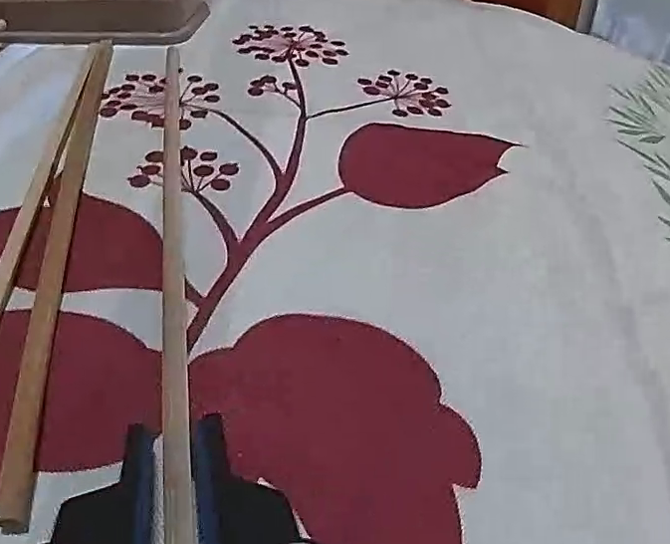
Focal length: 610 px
Compare pixel (x=666, y=57) with pixel (x=298, y=443): which one is closer to the camera?
Answer:
pixel (x=298, y=443)
Of the two, pixel (x=478, y=356) and pixel (x=322, y=9), which is closest to the camera?
Answer:
pixel (x=478, y=356)
Which of these is closer to the viewer: pixel (x=503, y=371) or pixel (x=287, y=151)?
Answer:
pixel (x=503, y=371)
